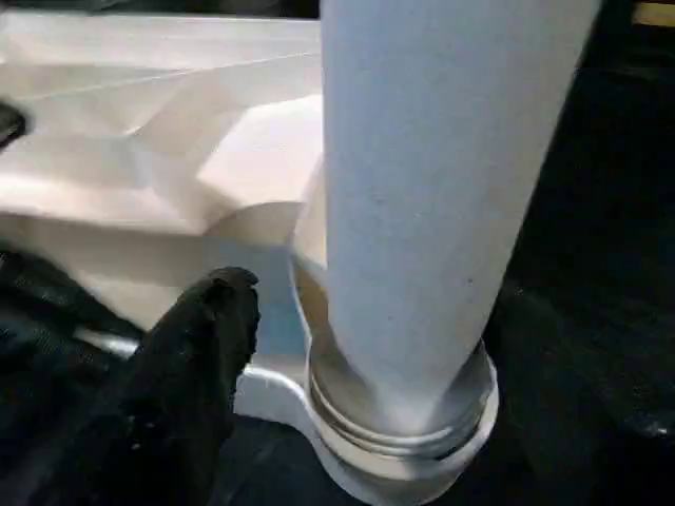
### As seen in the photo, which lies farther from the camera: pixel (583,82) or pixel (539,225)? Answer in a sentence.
Out of pixel (583,82) and pixel (539,225), the one further from the camera is pixel (583,82).

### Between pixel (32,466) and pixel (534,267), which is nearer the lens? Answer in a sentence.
When pixel (534,267) and pixel (32,466) are compared by distance to the camera, the closer is pixel (32,466).

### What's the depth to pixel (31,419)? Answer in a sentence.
The range from the camera to pixel (31,419) is 171 millimeters.

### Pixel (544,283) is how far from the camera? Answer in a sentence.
The z-distance from the camera to pixel (544,283) is 221 millimeters.

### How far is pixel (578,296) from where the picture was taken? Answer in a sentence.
Looking through the camera, pixel (578,296) is about 214 millimeters away.

